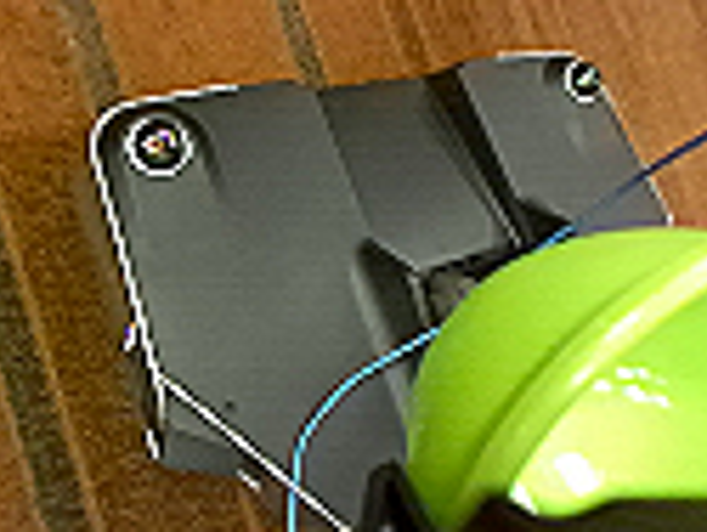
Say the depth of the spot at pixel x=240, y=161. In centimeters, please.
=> Close to 47.6 cm.
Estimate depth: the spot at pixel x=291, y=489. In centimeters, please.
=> It's about 40.5 cm away.
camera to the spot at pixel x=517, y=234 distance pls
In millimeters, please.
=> Roughly 605 mm from the viewpoint.
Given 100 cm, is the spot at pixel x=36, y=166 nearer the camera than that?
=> Yes
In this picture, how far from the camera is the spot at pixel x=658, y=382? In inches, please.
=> Estimated at 6.3 in.
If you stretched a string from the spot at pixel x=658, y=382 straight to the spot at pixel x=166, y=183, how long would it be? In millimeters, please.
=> That's roughly 401 mm.
